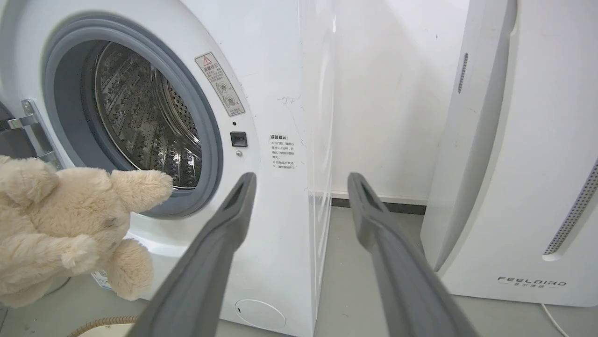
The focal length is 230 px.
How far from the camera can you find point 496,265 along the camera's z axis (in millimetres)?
503

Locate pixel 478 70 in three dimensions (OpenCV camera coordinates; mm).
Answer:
(341, -182, 418)

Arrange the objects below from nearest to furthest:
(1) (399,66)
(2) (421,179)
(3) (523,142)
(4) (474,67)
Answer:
(3) (523,142), (4) (474,67), (1) (399,66), (2) (421,179)

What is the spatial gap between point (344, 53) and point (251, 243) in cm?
59.3

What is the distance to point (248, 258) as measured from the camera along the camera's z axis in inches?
16.16

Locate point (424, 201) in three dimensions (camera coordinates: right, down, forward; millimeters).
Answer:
(472, 125, 842)

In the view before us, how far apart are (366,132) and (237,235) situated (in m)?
0.755

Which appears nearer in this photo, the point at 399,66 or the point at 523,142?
the point at 523,142

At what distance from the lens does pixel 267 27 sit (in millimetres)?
234

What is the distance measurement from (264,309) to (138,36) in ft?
1.719

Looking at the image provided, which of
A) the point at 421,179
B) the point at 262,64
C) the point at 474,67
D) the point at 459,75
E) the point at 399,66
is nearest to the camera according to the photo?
the point at 262,64

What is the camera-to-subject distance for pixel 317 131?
0.360 metres

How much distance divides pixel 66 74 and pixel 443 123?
910 millimetres

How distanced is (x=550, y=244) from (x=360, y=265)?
1.449 ft

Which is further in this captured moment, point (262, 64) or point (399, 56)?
point (399, 56)

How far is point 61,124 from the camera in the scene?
0.398 m

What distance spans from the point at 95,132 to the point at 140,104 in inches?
5.15

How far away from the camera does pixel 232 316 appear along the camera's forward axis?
52.9 centimetres

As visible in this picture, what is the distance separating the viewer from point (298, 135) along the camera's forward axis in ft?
0.924

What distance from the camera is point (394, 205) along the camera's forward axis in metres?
0.879

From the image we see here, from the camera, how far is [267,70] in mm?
254

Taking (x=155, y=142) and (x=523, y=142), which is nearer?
(x=523, y=142)

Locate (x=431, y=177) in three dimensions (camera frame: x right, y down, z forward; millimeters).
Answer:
(470, 35, 794)
